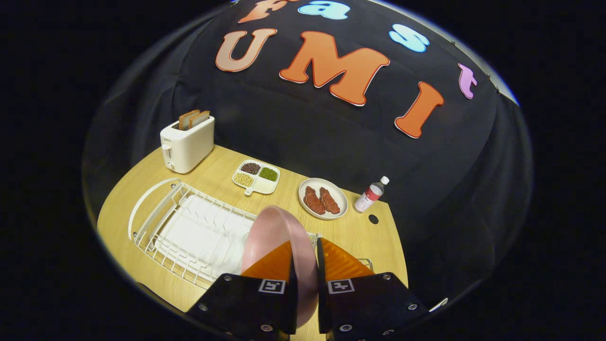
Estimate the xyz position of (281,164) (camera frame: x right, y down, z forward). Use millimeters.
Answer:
(-118, -66, 721)

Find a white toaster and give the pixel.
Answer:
[187,144]

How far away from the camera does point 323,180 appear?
61.3cm

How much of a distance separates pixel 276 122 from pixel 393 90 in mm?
500

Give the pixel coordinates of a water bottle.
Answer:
(371, 194)

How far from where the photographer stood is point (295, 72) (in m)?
0.450

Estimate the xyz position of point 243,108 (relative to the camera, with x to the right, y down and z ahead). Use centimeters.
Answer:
(-27.3, -33.8, 56.6)

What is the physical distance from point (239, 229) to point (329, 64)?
0.672 m

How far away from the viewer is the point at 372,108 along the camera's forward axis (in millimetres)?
499

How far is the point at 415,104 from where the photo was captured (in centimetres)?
44.2

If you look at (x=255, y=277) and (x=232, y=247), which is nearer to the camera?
(x=255, y=277)

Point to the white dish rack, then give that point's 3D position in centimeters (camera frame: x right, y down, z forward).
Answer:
[189, 232], at (-28.6, 15.5, 27.2)

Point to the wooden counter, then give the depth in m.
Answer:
(369, 236), 0.480 m

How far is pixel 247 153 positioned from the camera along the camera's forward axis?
0.708 m

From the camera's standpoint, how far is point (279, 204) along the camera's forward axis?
18.68 inches

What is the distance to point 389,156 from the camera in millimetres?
613

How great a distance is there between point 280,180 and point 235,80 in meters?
0.536

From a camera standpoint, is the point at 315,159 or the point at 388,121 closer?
the point at 388,121

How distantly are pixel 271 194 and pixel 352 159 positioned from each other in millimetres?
381

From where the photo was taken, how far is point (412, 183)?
67.4 cm

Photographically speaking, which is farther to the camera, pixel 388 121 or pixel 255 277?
pixel 388 121

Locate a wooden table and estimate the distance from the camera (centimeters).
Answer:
(222, 175), 47.9 centimeters
